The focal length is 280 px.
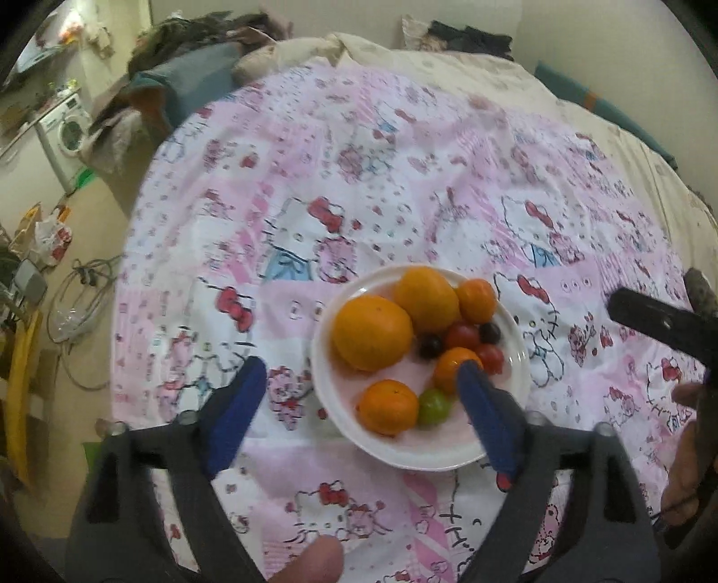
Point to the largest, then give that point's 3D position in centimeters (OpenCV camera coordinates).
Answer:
(371, 333), at (0.8, 3.4, 20.4)

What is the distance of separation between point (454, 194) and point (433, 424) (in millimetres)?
295

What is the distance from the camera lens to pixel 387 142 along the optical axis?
0.40 m

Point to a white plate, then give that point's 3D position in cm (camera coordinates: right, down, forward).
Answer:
(516,359), at (14.8, 6.8, 22.6)

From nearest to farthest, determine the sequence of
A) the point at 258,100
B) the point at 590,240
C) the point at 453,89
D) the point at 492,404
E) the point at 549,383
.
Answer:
the point at 492,404
the point at 549,383
the point at 590,240
the point at 258,100
the point at 453,89

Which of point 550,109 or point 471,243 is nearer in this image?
point 471,243

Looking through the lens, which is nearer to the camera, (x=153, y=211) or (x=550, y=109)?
(x=153, y=211)

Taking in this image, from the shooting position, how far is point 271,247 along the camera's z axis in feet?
0.93

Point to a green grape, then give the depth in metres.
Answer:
(433,406), 0.198 metres

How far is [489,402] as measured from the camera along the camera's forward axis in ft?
0.26

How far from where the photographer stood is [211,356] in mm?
201

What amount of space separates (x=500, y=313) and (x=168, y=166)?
0.45 m

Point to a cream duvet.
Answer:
(449, 67)

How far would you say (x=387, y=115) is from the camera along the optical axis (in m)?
0.47

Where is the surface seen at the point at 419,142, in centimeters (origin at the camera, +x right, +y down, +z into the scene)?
(10.1, -24.8, 41.8)

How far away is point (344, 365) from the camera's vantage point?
226 mm

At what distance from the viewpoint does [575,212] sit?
0.34 metres

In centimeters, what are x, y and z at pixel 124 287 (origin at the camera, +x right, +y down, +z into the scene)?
(-28.2, 0.0, 24.1)

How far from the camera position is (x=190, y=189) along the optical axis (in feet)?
1.02

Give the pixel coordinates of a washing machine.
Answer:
[67,130]

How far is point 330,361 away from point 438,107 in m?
0.62

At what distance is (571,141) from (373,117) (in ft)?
1.97

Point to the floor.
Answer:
(81, 301)
